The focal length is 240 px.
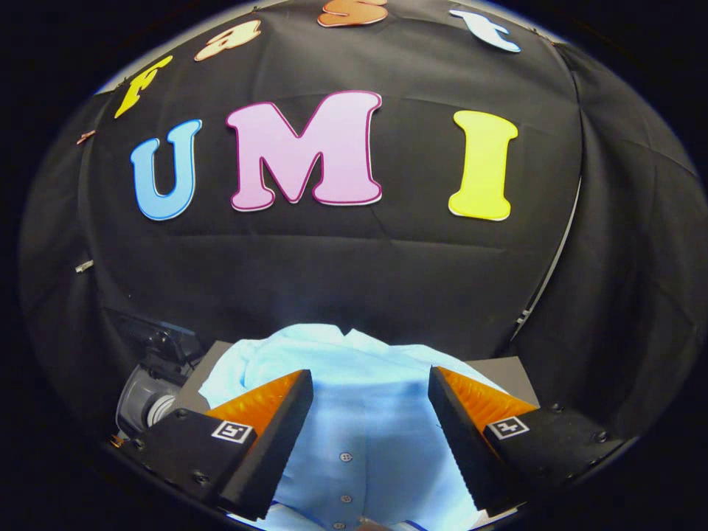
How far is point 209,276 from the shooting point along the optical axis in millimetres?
615

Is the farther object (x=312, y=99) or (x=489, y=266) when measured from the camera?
(x=489, y=266)

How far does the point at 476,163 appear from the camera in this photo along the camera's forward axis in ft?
1.409

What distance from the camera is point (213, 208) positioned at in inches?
20.63

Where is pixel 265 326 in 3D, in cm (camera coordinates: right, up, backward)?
(-27.2, -20.7, -67.5)

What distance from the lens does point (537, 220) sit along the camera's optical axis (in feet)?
1.530

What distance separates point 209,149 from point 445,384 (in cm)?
67.6

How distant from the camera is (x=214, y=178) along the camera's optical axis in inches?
19.25

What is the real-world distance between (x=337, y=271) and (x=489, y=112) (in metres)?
0.567

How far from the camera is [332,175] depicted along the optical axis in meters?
0.476

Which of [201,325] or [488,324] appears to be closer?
[488,324]

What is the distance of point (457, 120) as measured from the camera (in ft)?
1.280

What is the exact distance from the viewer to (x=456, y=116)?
0.385 m

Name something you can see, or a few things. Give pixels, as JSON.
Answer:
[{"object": "light blue shirt", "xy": [365, 435]}]

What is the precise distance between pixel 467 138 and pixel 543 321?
620 millimetres

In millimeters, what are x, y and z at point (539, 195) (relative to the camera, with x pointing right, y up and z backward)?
(445, 204, -437)

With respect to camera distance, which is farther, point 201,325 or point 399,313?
point 201,325

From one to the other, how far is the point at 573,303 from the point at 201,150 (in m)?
1.087
